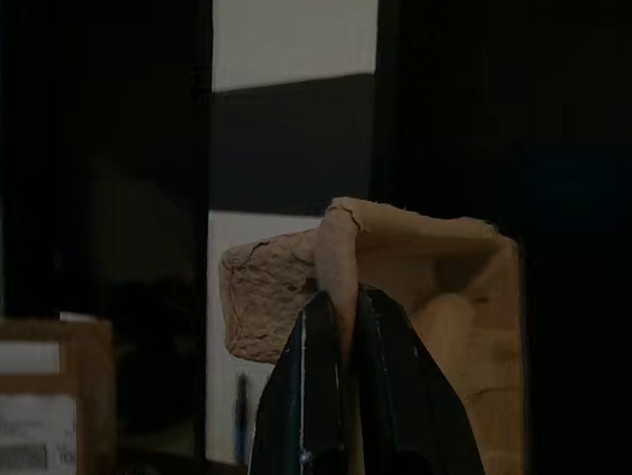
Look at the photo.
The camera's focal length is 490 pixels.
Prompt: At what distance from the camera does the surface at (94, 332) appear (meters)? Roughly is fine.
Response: Along the camera's viewing axis, the surface at (94, 332) is 0.57 m out.

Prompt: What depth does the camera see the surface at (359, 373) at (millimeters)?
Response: The surface at (359, 373) is at a depth of 85 mm.

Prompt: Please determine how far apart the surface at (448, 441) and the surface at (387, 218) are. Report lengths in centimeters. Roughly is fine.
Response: The distance separating the surface at (448, 441) and the surface at (387, 218) is roughly 6 cm.

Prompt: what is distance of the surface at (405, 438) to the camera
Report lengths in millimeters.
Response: Measured from the camera, the surface at (405, 438) is 69 mm away.

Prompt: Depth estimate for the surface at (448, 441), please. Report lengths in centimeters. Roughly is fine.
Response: From the lens, the surface at (448, 441) is about 7 cm away.

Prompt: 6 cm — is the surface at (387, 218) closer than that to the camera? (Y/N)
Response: N

